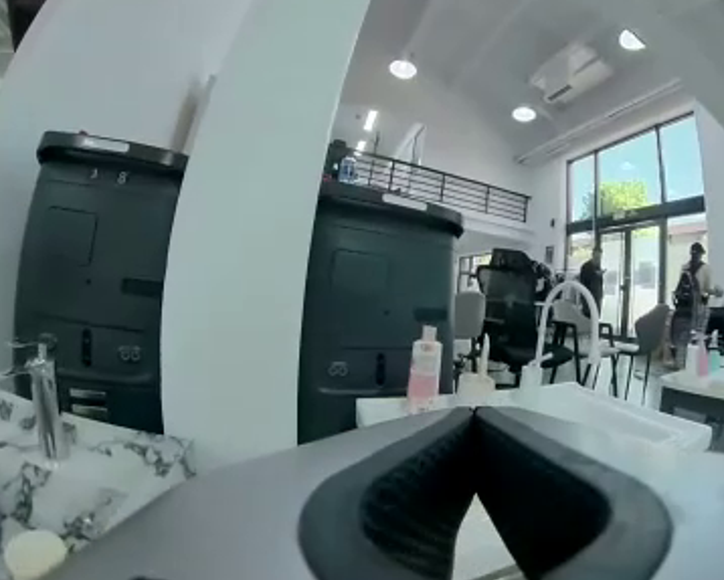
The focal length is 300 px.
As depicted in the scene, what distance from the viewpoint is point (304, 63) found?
50.2 cm

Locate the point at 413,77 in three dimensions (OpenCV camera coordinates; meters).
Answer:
(0.776, -4.231, 5.285)

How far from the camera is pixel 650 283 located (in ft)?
11.899

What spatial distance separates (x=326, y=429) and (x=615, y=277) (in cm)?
582.6

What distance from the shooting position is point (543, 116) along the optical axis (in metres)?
5.144

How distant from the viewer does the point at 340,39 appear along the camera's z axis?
529 mm

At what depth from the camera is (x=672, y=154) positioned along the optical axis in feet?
9.913

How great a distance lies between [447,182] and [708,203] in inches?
190.09

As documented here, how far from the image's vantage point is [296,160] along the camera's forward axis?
51.4cm

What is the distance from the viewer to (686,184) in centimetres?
283.7

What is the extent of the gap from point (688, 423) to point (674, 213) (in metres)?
5.196

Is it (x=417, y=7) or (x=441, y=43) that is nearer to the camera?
(x=417, y=7)

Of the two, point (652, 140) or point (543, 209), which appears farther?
point (543, 209)

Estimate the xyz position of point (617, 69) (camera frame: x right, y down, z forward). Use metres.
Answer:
(4.203, -3.991, 3.286)

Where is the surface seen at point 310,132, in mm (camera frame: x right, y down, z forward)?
(-103, -273, 521)

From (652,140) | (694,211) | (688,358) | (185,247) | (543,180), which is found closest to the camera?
(185,247)

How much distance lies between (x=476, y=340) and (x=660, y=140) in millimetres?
5367

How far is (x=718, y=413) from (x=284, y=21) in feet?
5.515

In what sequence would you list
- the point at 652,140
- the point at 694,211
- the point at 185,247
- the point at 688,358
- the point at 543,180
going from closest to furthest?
1. the point at 185,247
2. the point at 688,358
3. the point at 694,211
4. the point at 652,140
5. the point at 543,180

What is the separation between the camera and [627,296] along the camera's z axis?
159.28 inches

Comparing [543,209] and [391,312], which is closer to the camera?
[391,312]

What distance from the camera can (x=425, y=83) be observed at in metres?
5.374

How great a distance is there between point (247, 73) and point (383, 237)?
0.500m
